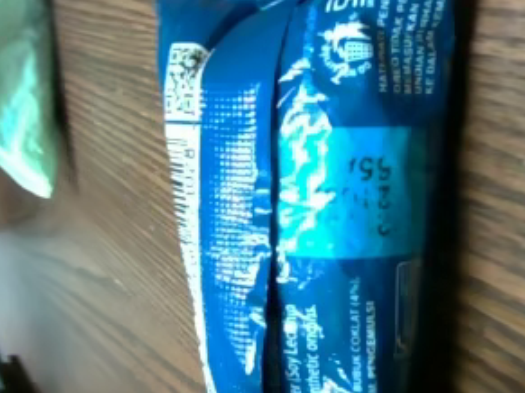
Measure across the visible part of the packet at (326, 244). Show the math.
Physical span ≈ 3.6 cm
Endpoints: (181, 244), (424, 244)
Span in pixels = 424 - 181 = 243 px
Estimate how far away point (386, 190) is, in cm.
7.6
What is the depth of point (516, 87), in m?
0.078
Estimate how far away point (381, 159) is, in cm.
7.5
